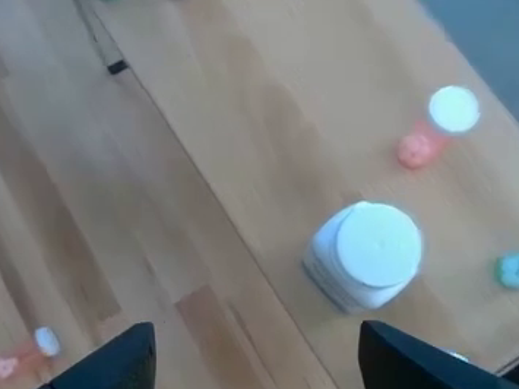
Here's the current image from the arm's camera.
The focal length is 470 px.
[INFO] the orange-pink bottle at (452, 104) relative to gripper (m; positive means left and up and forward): -0.113, +0.046, +0.168
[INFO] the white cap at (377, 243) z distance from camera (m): 0.214
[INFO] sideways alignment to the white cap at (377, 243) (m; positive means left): -0.061
